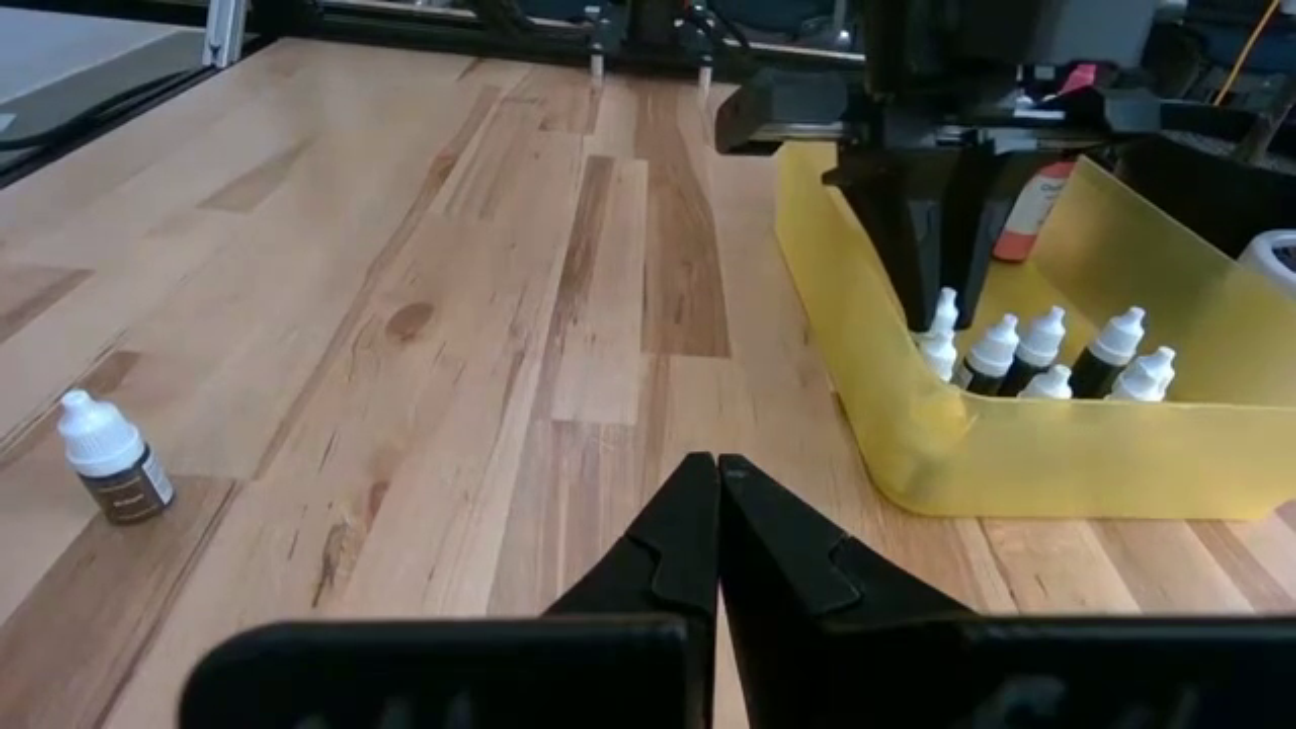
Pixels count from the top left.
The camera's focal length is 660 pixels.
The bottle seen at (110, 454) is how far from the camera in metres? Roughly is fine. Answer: Maybe 0.20 m.
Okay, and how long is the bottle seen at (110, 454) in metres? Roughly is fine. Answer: 0.05 m or so.
